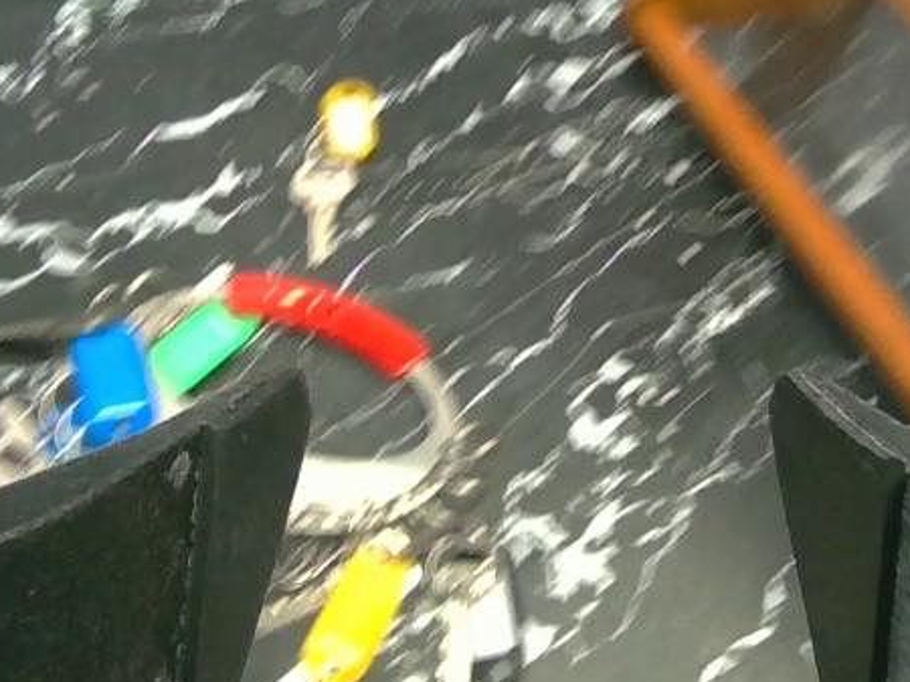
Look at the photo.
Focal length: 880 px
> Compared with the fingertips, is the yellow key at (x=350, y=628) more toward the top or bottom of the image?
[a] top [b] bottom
b
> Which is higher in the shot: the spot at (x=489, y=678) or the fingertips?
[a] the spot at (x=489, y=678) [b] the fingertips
b
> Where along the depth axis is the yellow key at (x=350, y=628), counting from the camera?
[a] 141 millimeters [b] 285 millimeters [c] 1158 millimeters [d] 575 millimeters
b
